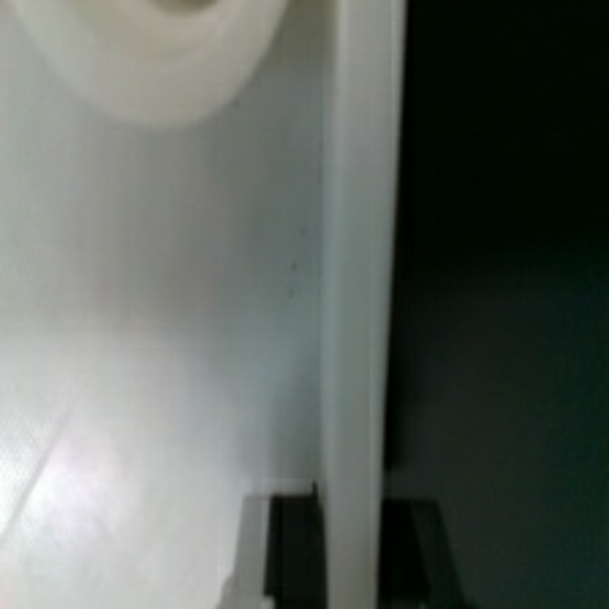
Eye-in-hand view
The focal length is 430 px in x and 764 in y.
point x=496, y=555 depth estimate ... 117 mm
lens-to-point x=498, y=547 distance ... 117 mm
